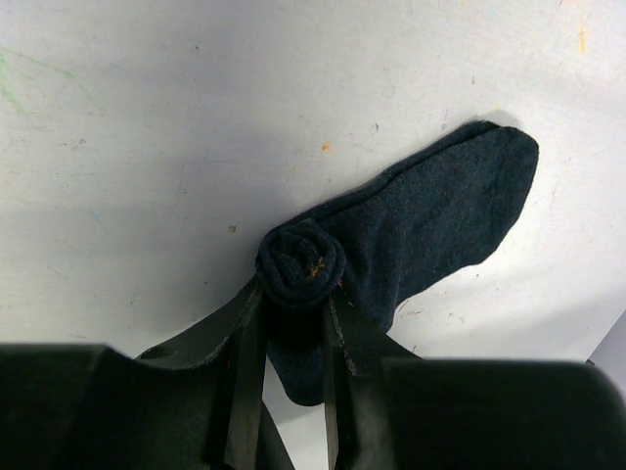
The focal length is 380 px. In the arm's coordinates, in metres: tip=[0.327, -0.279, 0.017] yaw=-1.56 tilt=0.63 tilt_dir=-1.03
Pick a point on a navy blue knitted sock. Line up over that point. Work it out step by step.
Navy blue knitted sock: pixel (431, 217)
Spot straight below the gripper: (296, 283)
Gap right in the picture ≈ 0.072 m
Gap up in the picture ≈ 0.008 m
Picture right, in the arm's axes = (cos(yaw), sin(yaw)) = (cos(-1.56), sin(-1.56)) = (0.011, -1.000)
Picture up, in the arm's axes = (-sin(yaw), cos(yaw)) = (1.000, 0.011)
Move = gap right · picture right + gap up · picture up = 0.072 · (0.011, -1.000) + 0.008 · (1.000, 0.011) = (0.009, -0.072) m
New position = tip + move = (0.327, -0.279) + (0.009, -0.072) = (0.336, -0.351) m
Distance to move = √(0.009² + (-0.072)²) = 0.073 m
Lined up before the move (within 0.02 m)? 0.073 ≥ 0.02, so no
